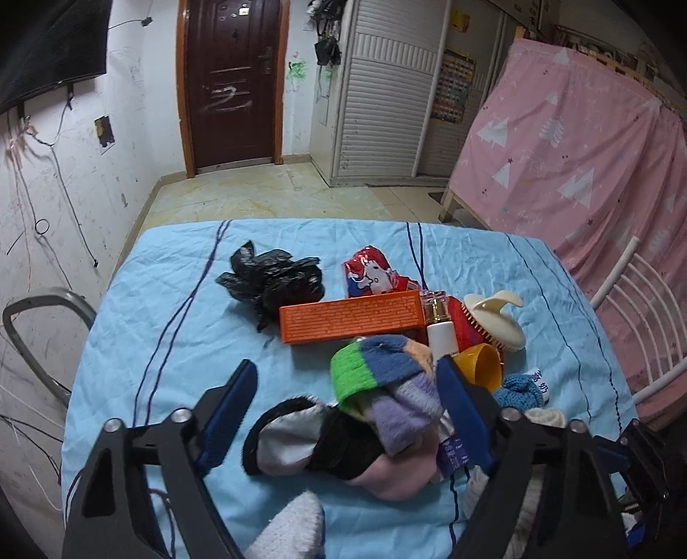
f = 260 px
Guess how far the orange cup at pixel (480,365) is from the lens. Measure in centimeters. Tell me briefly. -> That's 14.6 cm.
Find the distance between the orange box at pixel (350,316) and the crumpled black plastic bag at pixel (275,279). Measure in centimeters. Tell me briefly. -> That's roughly 5.6 cm.
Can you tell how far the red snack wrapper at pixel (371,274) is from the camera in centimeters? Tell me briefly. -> The camera is 19.3 cm from the red snack wrapper at pixel (371,274).
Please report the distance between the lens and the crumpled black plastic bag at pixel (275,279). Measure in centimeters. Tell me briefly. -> The camera is 17.3 cm from the crumpled black plastic bag at pixel (275,279).
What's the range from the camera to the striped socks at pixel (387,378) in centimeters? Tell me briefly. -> Maybe 10.8 cm.
